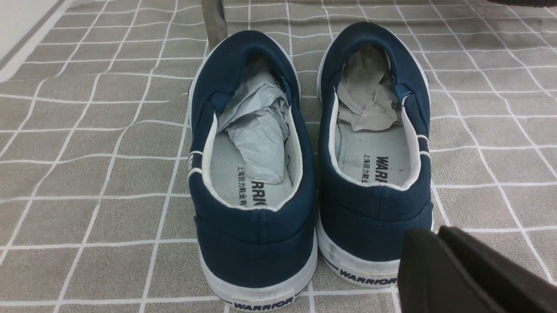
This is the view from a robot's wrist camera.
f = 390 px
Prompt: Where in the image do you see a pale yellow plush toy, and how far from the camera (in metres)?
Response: I can't tell, because I don't see any pale yellow plush toy.

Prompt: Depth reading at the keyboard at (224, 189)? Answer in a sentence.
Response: I'd need a view that shows the keyboard, and this one doesn't.

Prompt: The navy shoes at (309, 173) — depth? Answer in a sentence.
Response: The navy shoes at (309, 173) appears at a camera distance of 0.206 meters.

